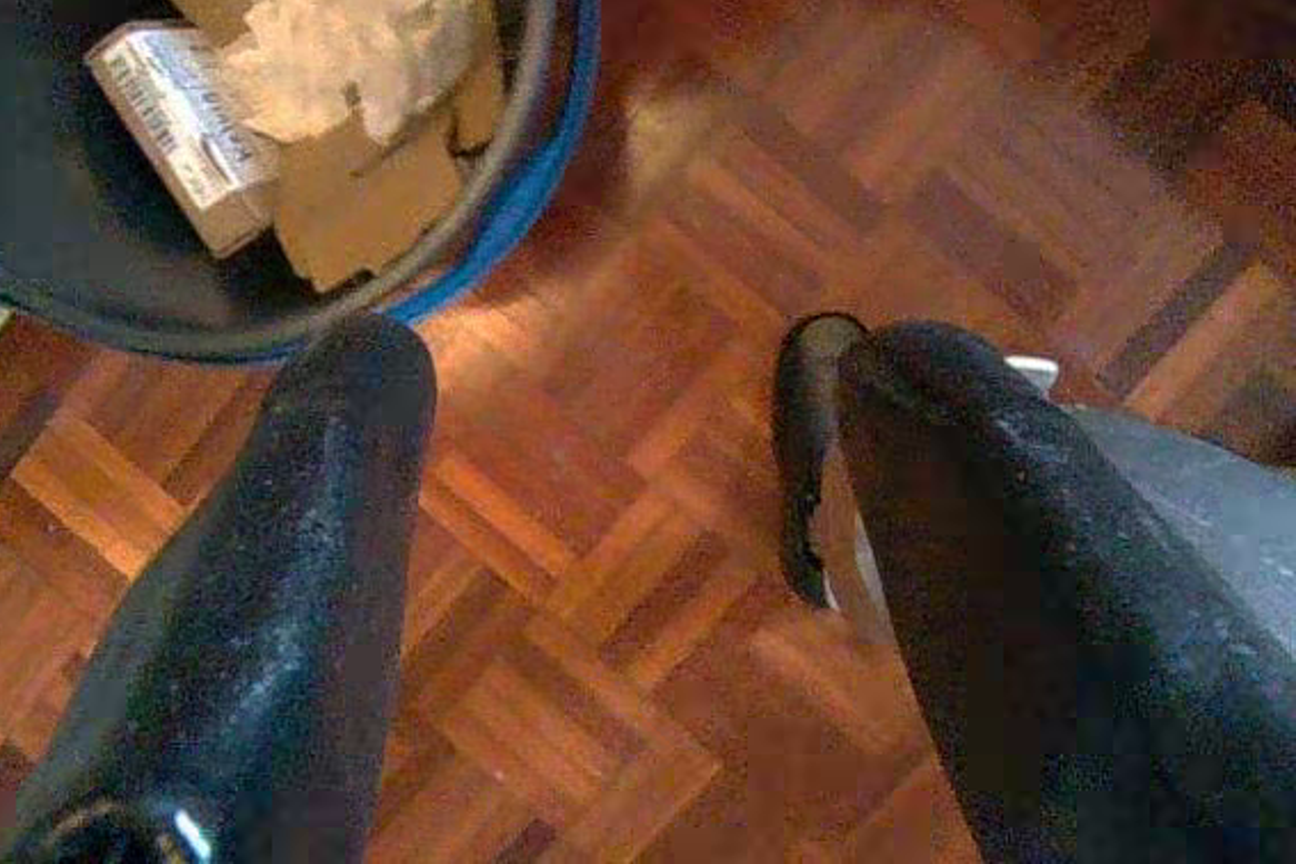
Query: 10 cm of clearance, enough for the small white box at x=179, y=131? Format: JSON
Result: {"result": true}
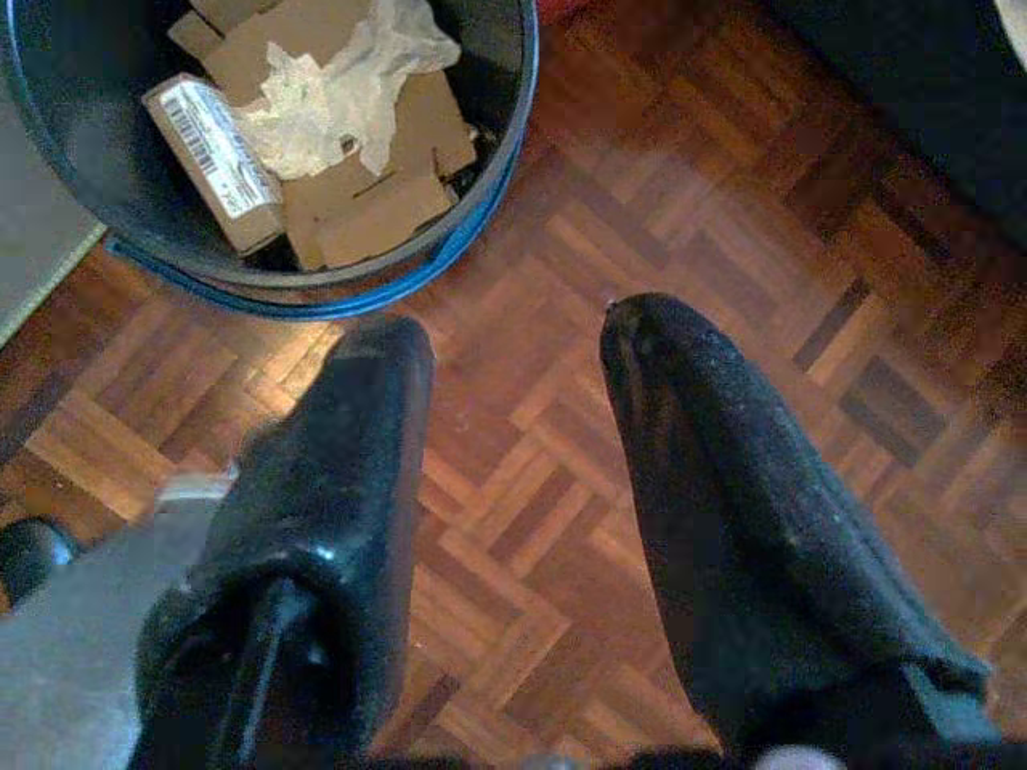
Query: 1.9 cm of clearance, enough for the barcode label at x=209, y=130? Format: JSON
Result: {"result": false}
